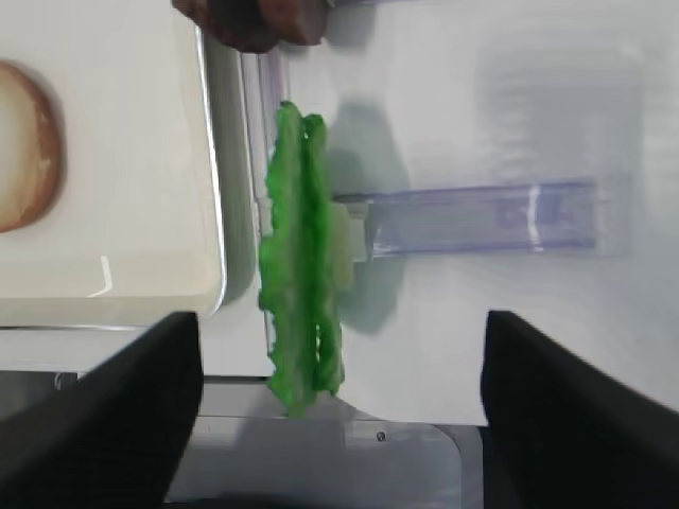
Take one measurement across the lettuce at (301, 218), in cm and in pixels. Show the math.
Actual span ~ 11.0 cm
Opposite edges: (301, 113), (301, 414)
Apparent span = 414 - 113 = 301 px
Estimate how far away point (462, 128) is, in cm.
25.9
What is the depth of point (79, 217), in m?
0.299
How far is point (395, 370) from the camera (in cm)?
28.9
